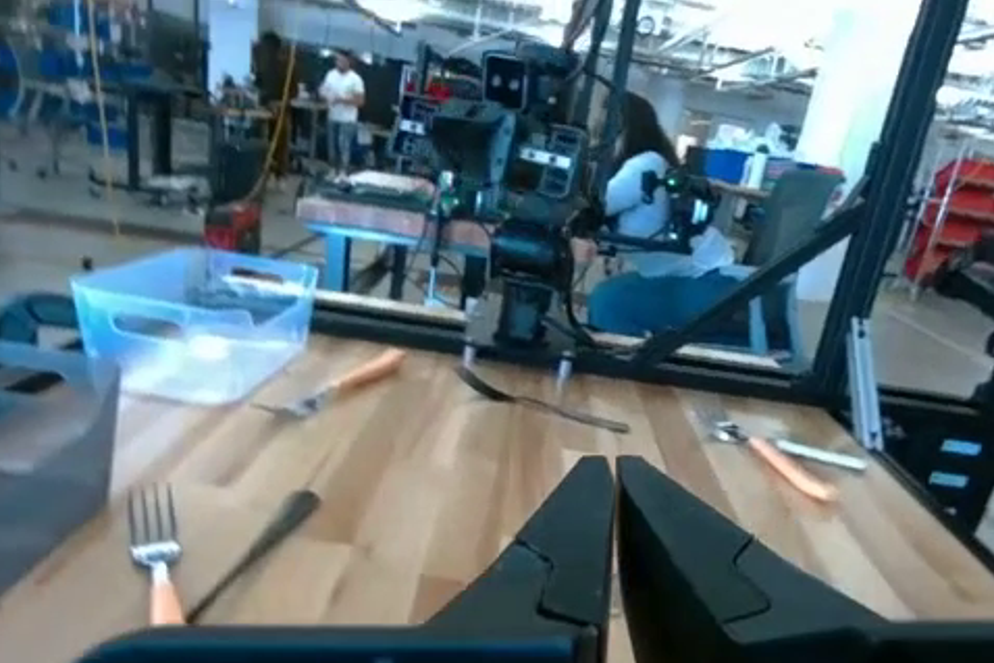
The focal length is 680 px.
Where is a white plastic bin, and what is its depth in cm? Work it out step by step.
Pixel: (196, 312)
Edges: (77, 308), (304, 341)
Apparent span = √((304 − 77)² + (341 − 308)²) = 229 px
Actual span ≈ 19.4 cm
Distance from the camera = focal length × actual span / apparent span = 680 × 19.4 / 229 = 57.6 cm
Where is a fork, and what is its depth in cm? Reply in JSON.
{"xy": [154, 524], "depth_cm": 39.3}
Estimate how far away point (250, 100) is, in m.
4.487
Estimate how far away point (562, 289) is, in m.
0.742
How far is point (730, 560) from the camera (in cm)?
6.9
